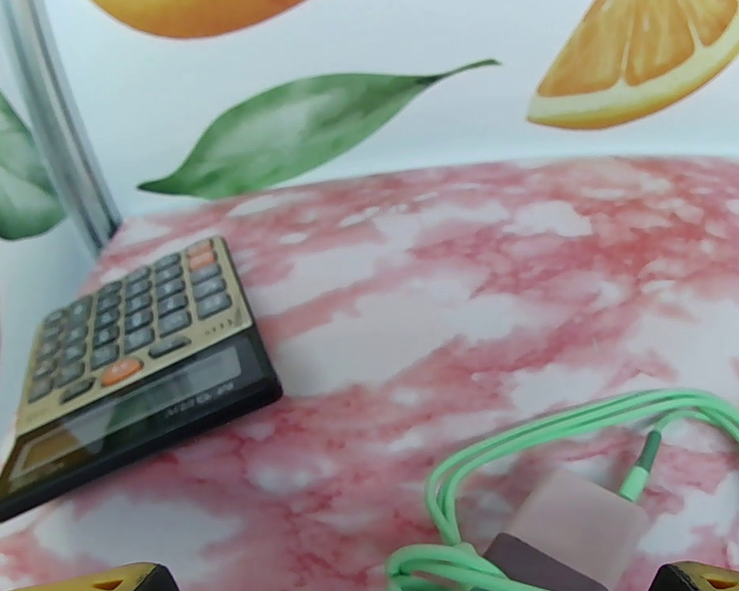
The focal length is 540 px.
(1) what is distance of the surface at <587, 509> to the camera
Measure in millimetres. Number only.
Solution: 150
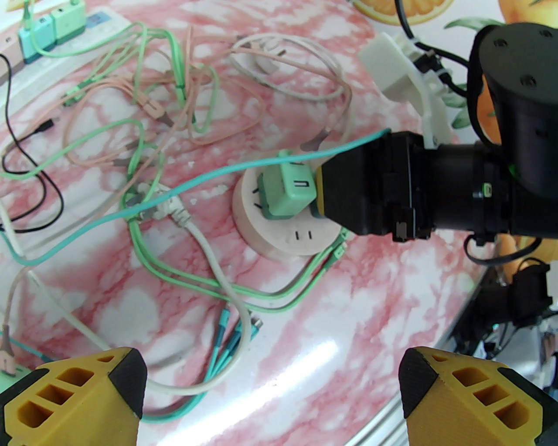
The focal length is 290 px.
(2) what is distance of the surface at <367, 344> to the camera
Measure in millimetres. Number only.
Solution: 271
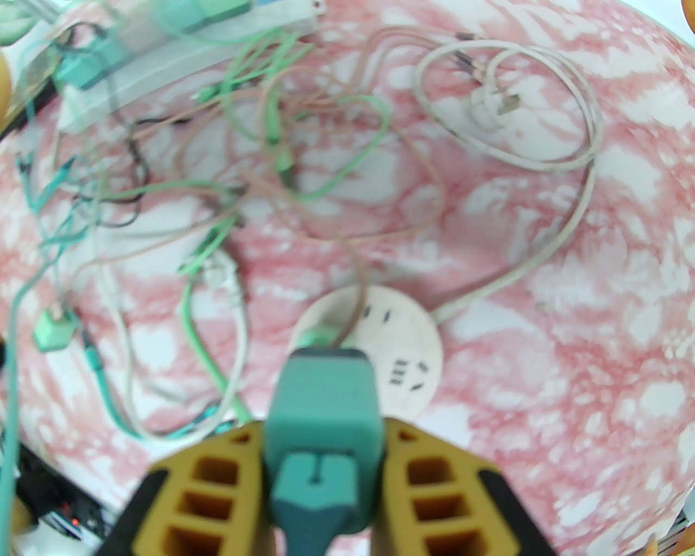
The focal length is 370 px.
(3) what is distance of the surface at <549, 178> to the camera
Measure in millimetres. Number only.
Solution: 238
